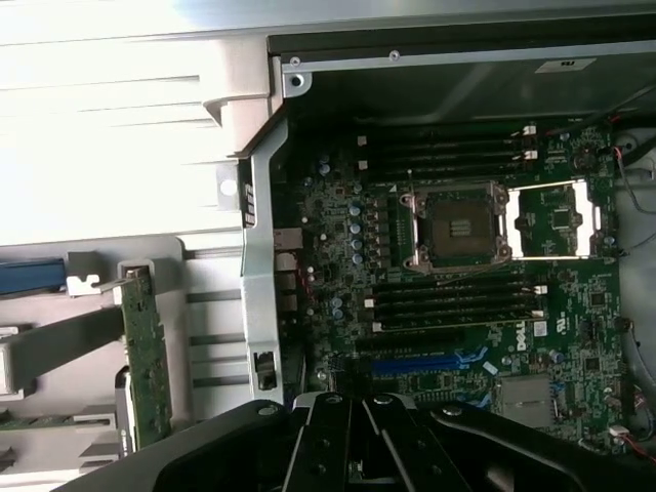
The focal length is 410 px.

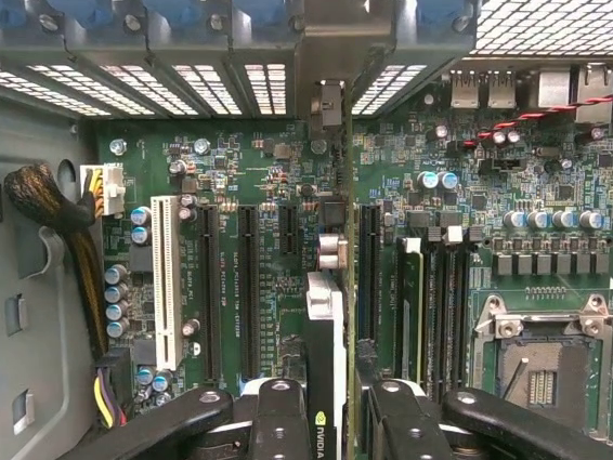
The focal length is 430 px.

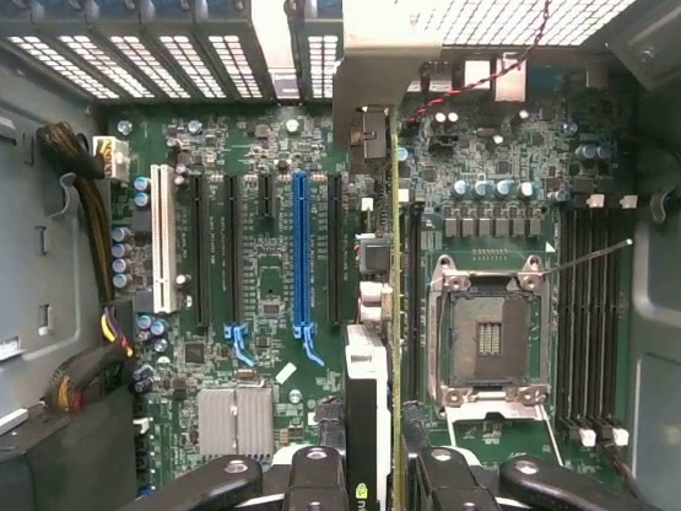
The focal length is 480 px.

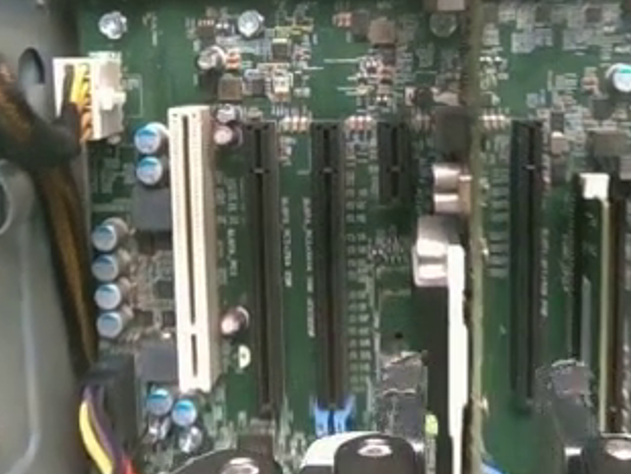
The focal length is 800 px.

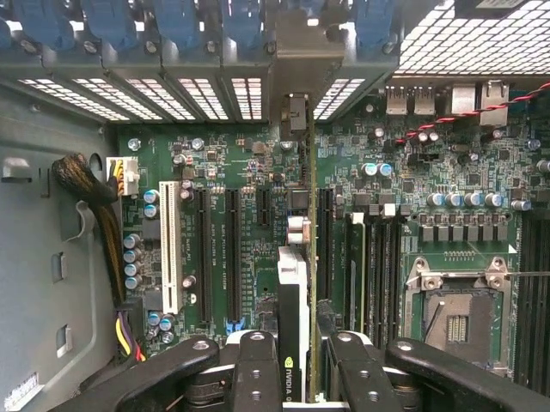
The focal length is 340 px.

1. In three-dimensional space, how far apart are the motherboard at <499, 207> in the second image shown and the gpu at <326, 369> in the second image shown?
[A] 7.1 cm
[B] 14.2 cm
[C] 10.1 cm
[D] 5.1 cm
[B] 14.2 cm
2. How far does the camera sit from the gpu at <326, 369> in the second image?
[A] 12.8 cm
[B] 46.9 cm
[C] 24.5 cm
[A] 12.8 cm
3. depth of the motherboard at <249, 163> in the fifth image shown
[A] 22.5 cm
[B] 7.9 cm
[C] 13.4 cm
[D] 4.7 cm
[A] 22.5 cm
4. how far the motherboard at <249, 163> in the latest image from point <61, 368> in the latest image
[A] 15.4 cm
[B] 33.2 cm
[A] 15.4 cm
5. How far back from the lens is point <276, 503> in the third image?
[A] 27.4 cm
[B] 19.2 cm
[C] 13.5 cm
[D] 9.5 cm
[D] 9.5 cm
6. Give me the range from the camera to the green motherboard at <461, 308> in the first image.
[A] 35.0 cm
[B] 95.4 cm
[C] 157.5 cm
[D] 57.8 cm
[A] 35.0 cm
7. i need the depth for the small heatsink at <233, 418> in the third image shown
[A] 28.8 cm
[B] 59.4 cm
[A] 28.8 cm
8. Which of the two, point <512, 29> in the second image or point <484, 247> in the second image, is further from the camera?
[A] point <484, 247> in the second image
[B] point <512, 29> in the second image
[A] point <484, 247> in the second image
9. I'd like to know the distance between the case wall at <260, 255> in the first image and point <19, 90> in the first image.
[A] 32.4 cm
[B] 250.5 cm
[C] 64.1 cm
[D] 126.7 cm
[A] 32.4 cm
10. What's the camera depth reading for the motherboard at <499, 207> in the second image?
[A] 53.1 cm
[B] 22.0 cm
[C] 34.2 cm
[B] 22.0 cm
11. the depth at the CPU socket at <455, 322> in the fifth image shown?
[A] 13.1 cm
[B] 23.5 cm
[B] 23.5 cm
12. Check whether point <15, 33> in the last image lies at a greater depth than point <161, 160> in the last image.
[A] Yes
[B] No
[B] No
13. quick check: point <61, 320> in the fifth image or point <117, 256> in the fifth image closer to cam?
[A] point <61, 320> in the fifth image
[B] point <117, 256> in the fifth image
[A] point <61, 320> in the fifth image
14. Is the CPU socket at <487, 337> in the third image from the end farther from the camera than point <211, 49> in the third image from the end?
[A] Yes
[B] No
[A] Yes
